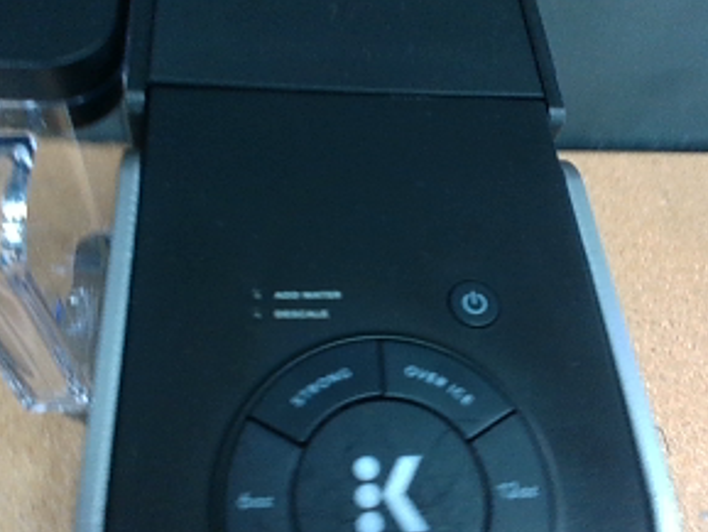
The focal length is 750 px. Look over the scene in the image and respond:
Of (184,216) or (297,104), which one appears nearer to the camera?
(184,216)

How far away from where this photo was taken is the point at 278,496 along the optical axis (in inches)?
5.74

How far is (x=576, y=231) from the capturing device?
0.188 metres

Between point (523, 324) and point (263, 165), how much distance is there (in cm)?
7.4

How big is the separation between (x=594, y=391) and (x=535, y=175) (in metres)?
0.059

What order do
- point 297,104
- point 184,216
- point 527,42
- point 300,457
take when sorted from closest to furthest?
point 300,457 < point 184,216 < point 297,104 < point 527,42

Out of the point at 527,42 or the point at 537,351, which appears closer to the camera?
the point at 537,351

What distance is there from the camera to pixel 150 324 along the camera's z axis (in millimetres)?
161

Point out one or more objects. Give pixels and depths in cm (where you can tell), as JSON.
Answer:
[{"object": "power button", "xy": [478, 302], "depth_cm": 17.4}, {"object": "clear water tank", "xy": [11, 261]}]

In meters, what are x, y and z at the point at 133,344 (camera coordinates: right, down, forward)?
(-0.046, 0.016, 0.158)

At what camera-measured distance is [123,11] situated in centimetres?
20.9

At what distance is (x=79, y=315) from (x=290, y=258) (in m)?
0.126

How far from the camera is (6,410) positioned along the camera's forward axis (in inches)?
17.57

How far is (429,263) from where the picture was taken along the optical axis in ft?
0.583

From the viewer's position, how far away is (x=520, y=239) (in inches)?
7.28

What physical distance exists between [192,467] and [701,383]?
1.523 ft

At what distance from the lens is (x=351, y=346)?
0.163 meters

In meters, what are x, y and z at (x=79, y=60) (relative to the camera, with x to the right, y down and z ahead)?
(-0.072, -0.054, 0.198)
